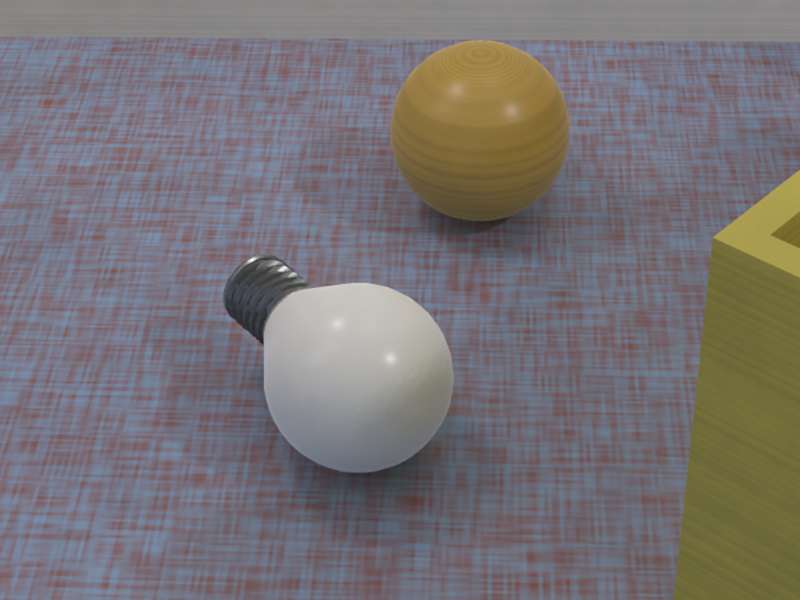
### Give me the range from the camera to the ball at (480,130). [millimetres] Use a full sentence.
The ball at (480,130) sits 645 millimeters from the camera.

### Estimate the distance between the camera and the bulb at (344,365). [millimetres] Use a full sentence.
Looking through the camera, the bulb at (344,365) is about 545 millimeters away.

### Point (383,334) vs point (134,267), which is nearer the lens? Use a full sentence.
When point (383,334) and point (134,267) are compared by distance to the camera, the closer is point (383,334).

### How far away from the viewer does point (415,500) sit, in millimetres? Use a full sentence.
The distance between the lens and point (415,500) is 573 millimeters.

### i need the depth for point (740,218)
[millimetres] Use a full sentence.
The range from the camera to point (740,218) is 398 millimeters.

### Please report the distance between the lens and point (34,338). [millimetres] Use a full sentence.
The estimated depth of point (34,338) from the camera is 640 millimeters.

